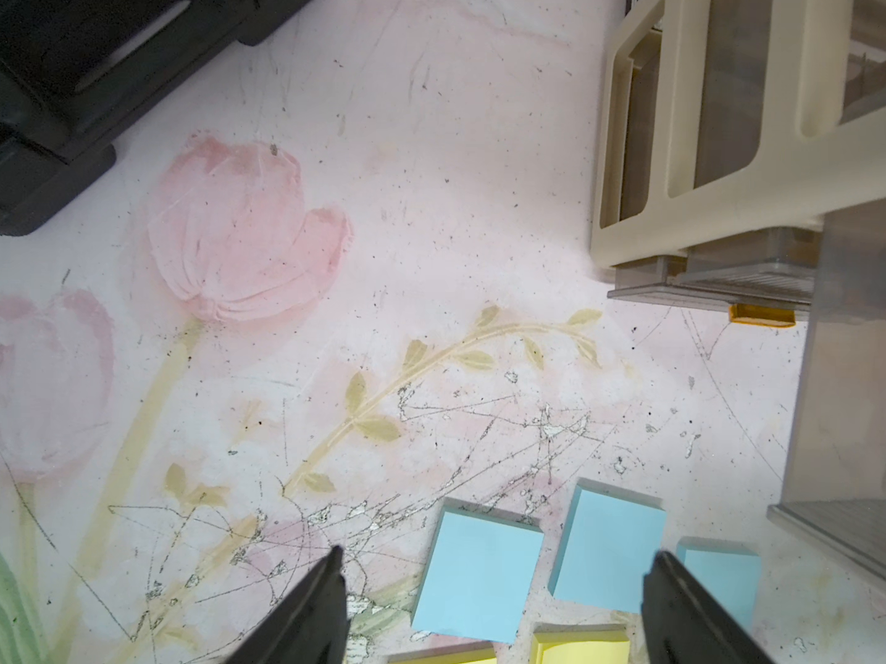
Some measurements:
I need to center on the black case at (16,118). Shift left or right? Left for the black case at (16,118).
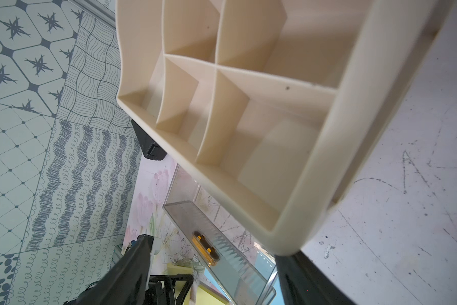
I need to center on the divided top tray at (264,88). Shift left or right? Right for the divided top tray at (264,88).
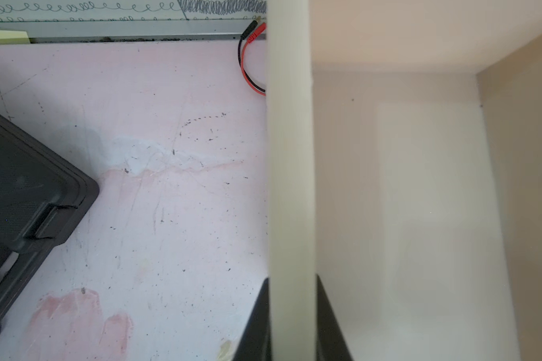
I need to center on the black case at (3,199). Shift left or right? Left for the black case at (3,199).
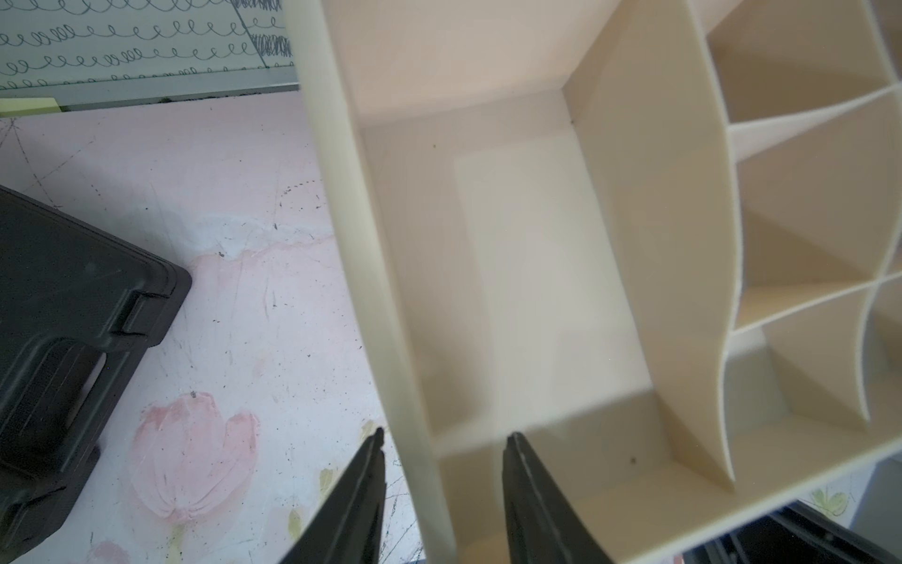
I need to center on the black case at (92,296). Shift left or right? Left for the black case at (92,296).
